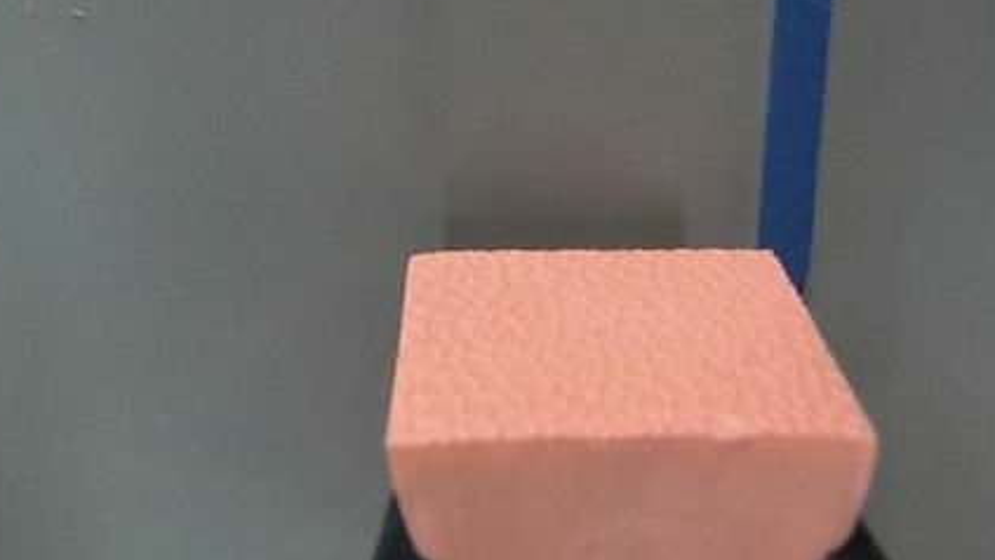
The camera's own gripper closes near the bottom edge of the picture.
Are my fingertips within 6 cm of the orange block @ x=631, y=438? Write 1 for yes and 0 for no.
1
